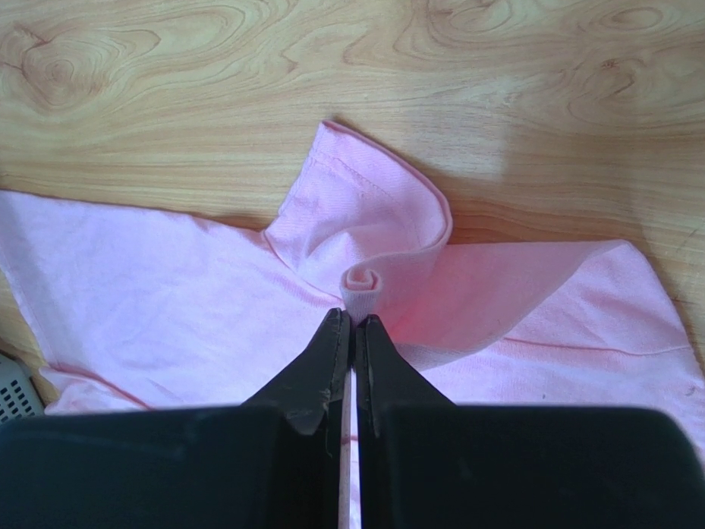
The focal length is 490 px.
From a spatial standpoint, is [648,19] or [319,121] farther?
[319,121]

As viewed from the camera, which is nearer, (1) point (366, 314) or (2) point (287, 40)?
(1) point (366, 314)

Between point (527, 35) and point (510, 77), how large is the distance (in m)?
0.015

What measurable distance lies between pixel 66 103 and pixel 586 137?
1.054 ft

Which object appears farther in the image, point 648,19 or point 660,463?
point 648,19

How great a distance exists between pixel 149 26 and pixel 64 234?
0.736 ft

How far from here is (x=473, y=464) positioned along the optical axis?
0.031m

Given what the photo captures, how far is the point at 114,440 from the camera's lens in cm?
3.3

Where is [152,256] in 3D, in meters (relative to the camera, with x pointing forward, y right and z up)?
(0.348, -0.142, 0.006)

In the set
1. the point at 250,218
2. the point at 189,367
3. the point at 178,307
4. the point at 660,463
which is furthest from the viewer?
the point at 189,367

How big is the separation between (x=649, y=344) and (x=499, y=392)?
2.80 inches

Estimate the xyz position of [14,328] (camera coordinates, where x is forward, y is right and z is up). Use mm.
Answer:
(573, -397, -75)

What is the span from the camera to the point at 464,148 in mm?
196

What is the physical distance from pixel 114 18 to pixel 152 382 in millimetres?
295

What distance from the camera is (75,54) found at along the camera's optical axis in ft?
0.980

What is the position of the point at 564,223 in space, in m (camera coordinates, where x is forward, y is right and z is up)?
(0.187, 0.082, 0.016)

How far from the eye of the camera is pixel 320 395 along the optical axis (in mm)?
82

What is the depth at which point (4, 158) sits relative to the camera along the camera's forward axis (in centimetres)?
40.6

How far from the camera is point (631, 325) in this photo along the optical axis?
0.187m

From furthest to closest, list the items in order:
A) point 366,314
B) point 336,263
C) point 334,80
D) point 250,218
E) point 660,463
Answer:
point 250,218, point 336,263, point 334,80, point 366,314, point 660,463

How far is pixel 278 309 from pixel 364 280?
0.547 feet

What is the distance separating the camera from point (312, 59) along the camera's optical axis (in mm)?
215

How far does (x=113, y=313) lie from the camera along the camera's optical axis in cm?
42.2
